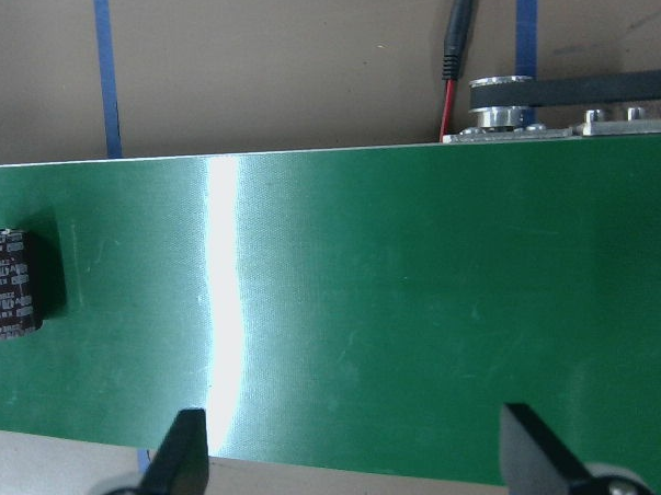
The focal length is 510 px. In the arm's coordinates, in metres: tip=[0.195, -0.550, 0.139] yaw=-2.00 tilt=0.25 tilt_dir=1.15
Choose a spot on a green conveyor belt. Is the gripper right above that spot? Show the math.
Green conveyor belt: pixel (352, 303)
Where the gripper would land: (380, 345)
Error right in the image ~ -0.012 m
Error up in the image ~ 0.020 m
Image right, in the arm's axes = (cos(yaw), sin(yaw)) = (cos(-2.00), sin(-2.00)) = (-0.416, -0.909)
Image up, in the arm's axes = (-sin(yaw), cos(yaw)) = (0.909, -0.416)
Move = error right * image right + error up * image up = -0.012 * (-0.416, -0.909) + 0.020 * (0.909, -0.416) = (0.023, 0.003) m
New position = tip + move = (0.195, -0.550) + (0.023, 0.003) = (0.218, -0.547) m
Distance to move = sqrt(0.023**2 + 0.003**2) = 0.023 m
Lined up (within 0.02 m)? 0.023 >= 0.02, so no
